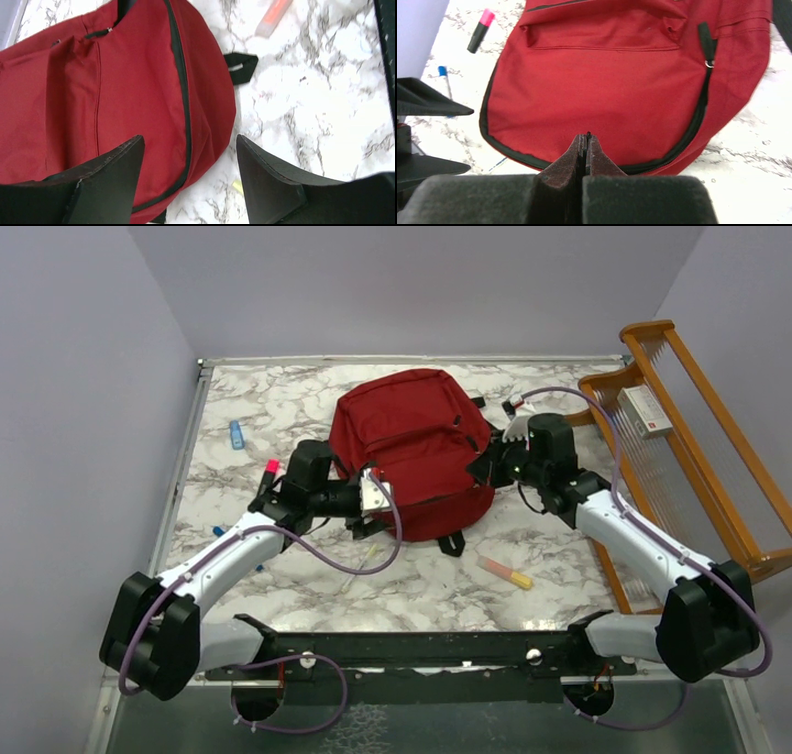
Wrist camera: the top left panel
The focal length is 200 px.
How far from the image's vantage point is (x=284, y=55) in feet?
0.945

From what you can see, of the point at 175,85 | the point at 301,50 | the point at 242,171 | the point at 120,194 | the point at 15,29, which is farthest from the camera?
the point at 15,29

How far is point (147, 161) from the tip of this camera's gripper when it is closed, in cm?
8.6

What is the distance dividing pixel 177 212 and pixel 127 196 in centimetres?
18.1

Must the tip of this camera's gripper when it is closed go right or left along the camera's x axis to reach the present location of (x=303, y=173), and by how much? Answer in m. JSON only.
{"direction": "right", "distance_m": 0.049}

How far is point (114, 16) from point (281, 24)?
0.867 feet

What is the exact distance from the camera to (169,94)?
181mm

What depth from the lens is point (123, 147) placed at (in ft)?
0.384

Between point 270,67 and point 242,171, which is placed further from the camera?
point 270,67

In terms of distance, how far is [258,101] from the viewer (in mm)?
281

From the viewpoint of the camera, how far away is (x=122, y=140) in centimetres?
24.8

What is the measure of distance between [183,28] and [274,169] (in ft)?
0.490

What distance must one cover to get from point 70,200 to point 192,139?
116 mm

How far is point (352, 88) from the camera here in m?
0.254

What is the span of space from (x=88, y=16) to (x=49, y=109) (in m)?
0.190

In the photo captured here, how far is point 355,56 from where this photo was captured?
0.861 ft

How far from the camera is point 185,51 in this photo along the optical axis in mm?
179

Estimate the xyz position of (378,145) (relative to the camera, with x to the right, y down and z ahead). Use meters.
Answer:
(0.208, 0.035, 0.231)

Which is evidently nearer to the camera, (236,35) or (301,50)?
(301,50)

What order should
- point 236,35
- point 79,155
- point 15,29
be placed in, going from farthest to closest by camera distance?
1. point 15,29
2. point 236,35
3. point 79,155

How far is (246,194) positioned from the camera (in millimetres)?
119

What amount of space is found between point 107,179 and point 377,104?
30.2cm

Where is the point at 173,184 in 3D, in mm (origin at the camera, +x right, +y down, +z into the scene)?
(-24, 64, 184)

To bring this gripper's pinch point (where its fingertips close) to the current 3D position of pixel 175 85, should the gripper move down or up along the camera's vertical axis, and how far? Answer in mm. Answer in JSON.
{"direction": "up", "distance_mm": 44}

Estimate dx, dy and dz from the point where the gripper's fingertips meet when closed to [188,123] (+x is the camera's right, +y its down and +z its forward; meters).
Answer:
(-0.002, -0.011, 0.022)

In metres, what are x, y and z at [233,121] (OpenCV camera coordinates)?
(0.043, 0.009, 0.256)

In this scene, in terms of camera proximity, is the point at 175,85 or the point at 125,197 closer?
the point at 125,197
